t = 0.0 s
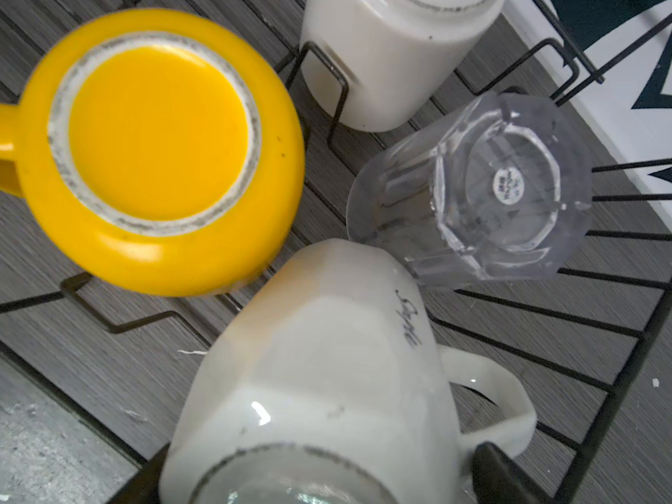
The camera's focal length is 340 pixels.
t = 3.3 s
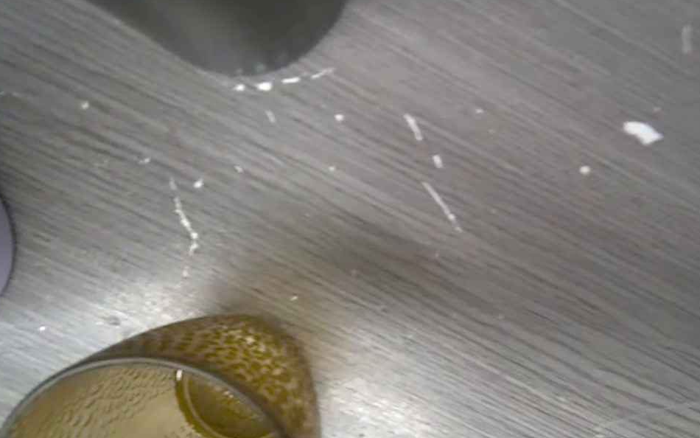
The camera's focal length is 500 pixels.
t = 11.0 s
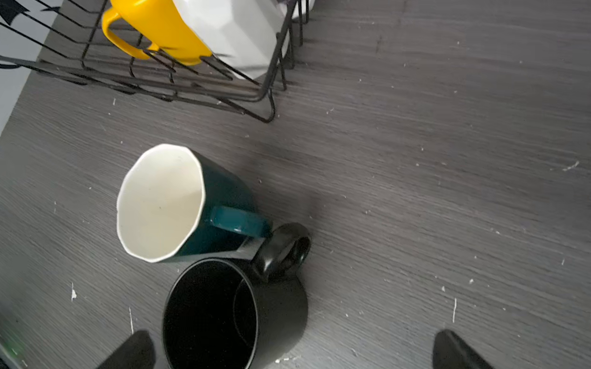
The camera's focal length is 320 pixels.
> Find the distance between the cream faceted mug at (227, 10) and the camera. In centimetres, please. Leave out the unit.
24.7
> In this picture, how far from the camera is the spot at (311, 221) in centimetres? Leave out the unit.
31.2
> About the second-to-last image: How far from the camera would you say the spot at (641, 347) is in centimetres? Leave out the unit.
17.1
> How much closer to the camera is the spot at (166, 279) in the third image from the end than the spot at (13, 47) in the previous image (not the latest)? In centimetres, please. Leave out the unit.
9.3
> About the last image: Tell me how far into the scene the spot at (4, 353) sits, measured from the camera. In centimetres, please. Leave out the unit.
43.0
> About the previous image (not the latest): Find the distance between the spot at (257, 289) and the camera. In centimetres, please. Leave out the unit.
18.0
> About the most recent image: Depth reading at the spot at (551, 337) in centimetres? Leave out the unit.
22.9
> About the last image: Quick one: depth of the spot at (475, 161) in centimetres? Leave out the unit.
26.8
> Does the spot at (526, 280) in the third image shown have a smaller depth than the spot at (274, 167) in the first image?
No.
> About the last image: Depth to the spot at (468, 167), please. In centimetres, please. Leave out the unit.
26.9
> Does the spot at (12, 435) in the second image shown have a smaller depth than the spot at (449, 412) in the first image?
No.
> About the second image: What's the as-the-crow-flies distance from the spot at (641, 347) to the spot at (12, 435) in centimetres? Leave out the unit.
19.1
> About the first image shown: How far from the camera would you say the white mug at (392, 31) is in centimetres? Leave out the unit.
13.3
